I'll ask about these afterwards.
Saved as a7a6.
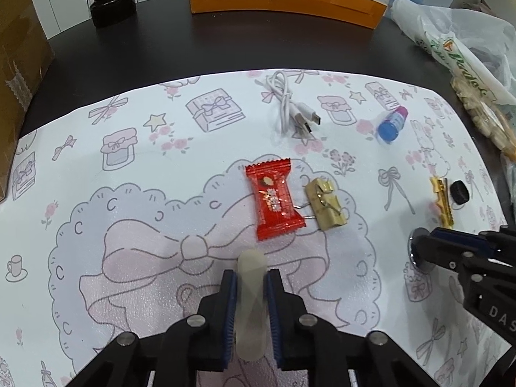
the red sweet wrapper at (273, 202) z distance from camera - 0.131m.
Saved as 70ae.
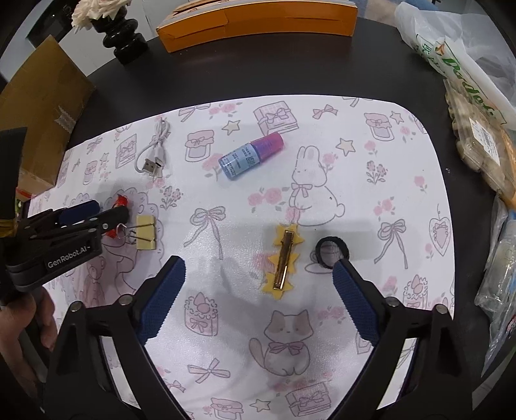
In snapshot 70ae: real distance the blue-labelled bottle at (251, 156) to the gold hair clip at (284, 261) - 0.085m.
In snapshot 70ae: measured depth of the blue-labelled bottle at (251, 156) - 0.156m.
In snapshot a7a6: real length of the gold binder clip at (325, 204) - 0.032m.
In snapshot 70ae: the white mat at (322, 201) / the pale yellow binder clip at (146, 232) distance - 0.160m.
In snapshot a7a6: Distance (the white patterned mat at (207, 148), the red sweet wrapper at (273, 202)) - 0.061m.
